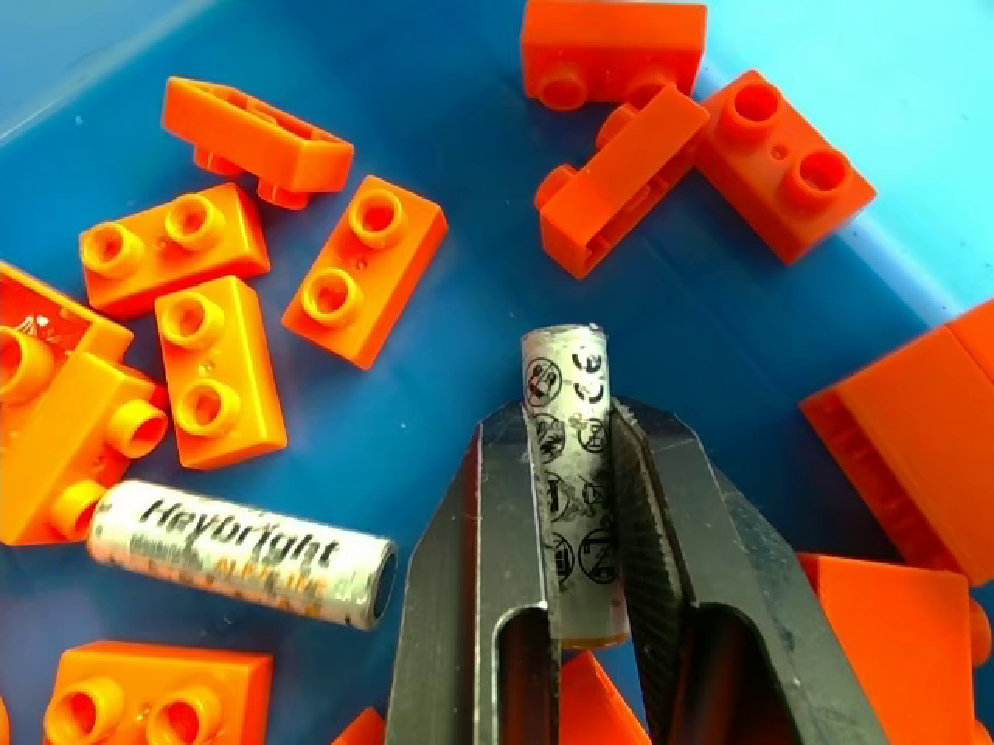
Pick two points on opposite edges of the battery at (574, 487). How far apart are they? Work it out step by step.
True size ≈ 4.6 cm
Endpoints: (561, 326), (588, 647)
Size in pixels = √((588 - 561)² + (647 - 326)²) = 322 px
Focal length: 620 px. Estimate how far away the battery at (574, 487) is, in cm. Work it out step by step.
Distance = focal length · true size / size in pixels = 620 · 4.6 / 322 = 8.9 cm
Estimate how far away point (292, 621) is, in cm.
10.1
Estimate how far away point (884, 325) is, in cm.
10.4
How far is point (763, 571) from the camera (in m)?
0.061
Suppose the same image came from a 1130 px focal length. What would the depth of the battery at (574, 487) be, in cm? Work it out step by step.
Distance = focal length · true size / size in pixels = 1130 · 4.6 / 322 = 16.1 cm
